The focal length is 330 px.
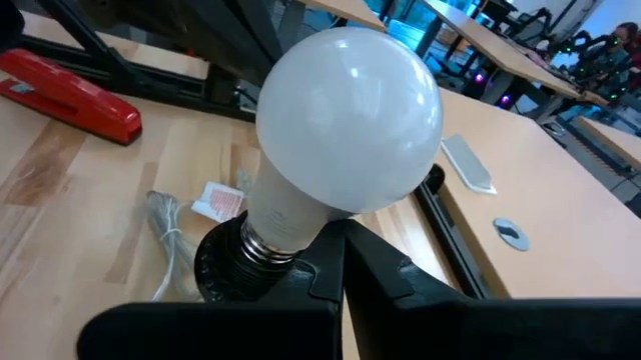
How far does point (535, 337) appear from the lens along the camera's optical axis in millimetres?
36

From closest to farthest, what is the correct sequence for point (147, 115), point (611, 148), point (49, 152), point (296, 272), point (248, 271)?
point (296, 272), point (248, 271), point (49, 152), point (147, 115), point (611, 148)

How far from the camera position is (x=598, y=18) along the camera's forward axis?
3.748m

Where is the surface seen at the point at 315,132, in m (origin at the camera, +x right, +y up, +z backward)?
(-0.001, 0.011, -0.086)

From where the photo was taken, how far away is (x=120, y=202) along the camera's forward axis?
0.370 meters

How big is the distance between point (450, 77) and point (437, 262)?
344.5 centimetres

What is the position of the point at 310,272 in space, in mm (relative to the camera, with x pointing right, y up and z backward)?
(-2, -20, -69)

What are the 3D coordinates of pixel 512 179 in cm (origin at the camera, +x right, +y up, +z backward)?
(47.7, -0.9, -80.2)

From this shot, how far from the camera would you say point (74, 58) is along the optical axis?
0.495 m

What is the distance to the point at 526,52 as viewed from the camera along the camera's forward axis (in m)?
2.991

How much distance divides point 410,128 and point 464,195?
0.635m

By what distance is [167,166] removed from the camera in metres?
0.435

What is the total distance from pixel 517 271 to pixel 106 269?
588mm

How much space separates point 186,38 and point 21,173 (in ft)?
1.195

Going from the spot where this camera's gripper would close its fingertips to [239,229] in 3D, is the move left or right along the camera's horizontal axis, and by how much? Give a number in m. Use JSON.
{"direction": "left", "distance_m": 0.043}

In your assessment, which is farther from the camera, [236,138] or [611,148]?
[611,148]

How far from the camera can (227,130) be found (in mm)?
537

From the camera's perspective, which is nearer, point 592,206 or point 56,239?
point 56,239

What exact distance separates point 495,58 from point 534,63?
2.363 feet

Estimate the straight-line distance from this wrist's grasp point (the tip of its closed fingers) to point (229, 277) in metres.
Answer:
0.053

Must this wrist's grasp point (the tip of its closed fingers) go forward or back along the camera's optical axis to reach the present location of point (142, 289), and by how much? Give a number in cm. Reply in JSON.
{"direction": "forward", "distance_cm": 20.3}

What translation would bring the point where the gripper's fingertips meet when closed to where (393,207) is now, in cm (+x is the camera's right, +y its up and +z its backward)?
(11.4, -3.5, -44.4)

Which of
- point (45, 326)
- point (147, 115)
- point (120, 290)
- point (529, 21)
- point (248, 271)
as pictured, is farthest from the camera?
point (529, 21)

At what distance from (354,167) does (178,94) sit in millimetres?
515

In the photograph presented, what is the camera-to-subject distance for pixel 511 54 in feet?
8.705

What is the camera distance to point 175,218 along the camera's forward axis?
1.199ft

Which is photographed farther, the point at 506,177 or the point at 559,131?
the point at 559,131
